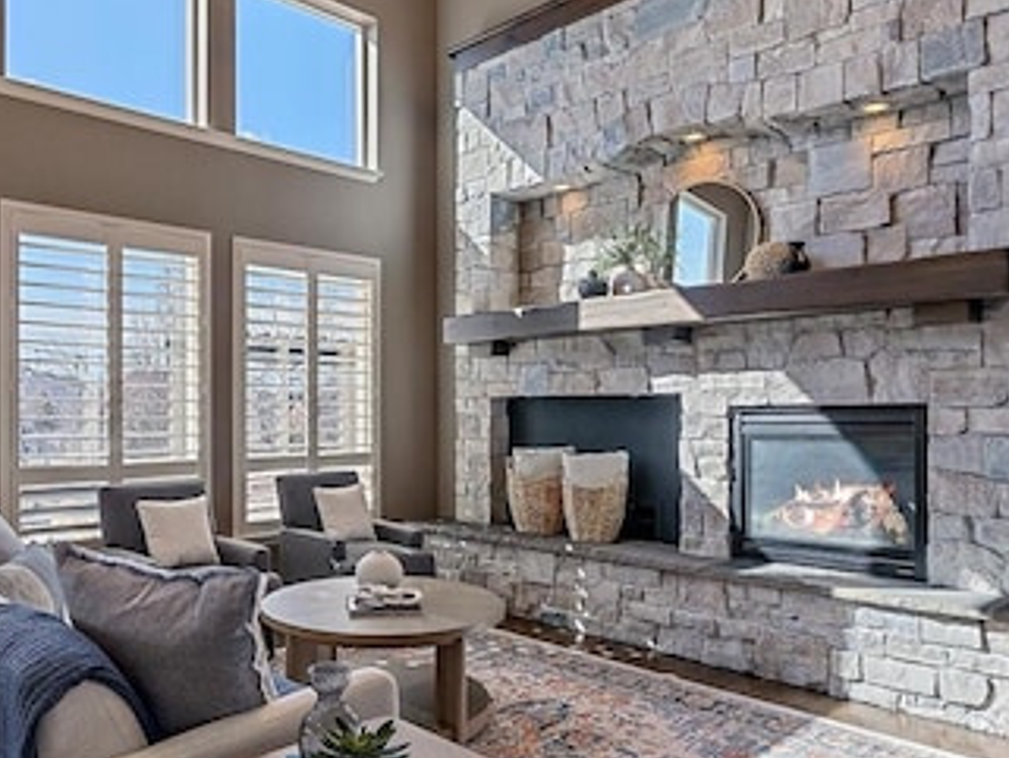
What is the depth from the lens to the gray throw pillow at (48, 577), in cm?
337.9
